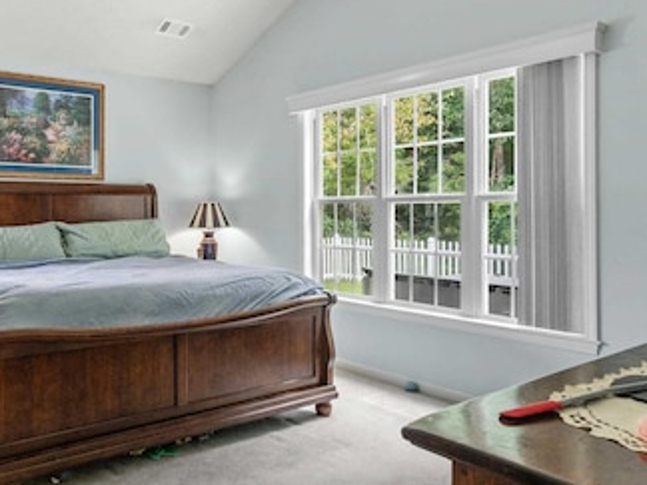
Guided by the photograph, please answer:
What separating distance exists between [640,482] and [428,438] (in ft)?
1.04

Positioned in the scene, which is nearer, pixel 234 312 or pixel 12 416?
pixel 12 416

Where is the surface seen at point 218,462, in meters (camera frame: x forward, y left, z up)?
(3.03, 0.54, -1.10)

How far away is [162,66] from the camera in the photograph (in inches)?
212

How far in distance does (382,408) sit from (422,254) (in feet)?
3.72

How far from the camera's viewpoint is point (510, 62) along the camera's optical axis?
3.79 metres

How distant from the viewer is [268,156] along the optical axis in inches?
214

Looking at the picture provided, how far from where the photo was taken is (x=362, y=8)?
15.0 feet

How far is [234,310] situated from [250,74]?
300cm

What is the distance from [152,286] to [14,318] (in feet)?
2.41

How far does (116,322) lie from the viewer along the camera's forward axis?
2.80 meters

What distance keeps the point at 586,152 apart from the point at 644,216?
43 cm

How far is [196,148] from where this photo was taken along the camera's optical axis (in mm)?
5898

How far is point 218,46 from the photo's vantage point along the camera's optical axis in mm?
5379

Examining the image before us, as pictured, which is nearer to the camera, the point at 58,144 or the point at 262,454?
the point at 262,454

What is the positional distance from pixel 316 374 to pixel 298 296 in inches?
20.2

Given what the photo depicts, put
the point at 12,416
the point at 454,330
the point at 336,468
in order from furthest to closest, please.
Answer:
the point at 454,330 > the point at 336,468 > the point at 12,416

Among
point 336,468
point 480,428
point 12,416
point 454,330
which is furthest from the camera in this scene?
point 454,330

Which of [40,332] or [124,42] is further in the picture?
[124,42]

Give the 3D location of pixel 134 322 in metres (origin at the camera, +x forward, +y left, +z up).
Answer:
(2.87, 0.94, -0.40)

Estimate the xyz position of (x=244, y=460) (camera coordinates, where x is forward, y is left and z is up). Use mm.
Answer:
(3080, 415, -1096)

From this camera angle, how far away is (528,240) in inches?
152

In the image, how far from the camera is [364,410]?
13.0 feet
